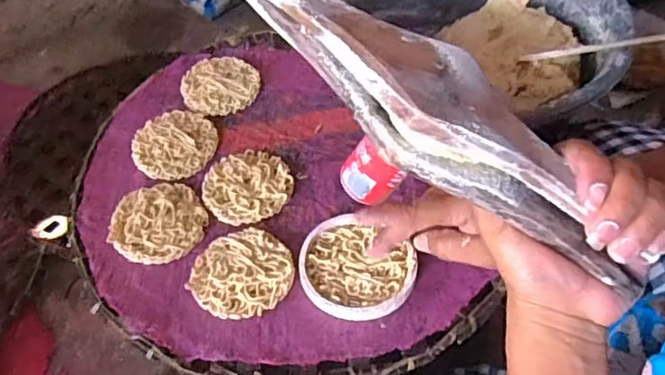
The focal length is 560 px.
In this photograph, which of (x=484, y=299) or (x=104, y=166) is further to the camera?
(x=104, y=166)

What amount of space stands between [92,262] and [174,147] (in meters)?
0.124

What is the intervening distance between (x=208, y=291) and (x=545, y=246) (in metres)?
0.237

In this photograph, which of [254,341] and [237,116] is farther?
[237,116]

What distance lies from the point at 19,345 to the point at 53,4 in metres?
0.600

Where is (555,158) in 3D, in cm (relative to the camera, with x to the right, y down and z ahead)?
(11.6, -1.5, 30.0)

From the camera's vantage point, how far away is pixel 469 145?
0.279 m

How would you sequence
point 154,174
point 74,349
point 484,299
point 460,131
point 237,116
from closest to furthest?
point 460,131 → point 484,299 → point 154,174 → point 237,116 → point 74,349

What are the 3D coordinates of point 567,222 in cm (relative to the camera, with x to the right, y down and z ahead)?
(12.2, 1.8, 29.9)

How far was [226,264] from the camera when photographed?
42.3 cm

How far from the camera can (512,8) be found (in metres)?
0.811

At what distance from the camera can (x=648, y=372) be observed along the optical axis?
290 millimetres

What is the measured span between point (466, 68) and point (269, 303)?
0.710 feet

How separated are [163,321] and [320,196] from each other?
0.163 m

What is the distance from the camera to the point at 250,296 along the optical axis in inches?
16.04

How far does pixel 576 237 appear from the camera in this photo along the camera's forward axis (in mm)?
299

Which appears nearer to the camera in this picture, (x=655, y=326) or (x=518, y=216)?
(x=518, y=216)

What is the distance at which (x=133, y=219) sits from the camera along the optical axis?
44.8 cm

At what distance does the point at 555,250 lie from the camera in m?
0.299

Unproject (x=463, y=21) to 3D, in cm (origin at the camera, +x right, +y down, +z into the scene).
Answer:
(19.5, -24.8, 85.2)

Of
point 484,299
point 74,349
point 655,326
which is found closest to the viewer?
point 655,326

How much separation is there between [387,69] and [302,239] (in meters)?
0.204

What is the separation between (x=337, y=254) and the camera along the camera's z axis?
16.99 inches
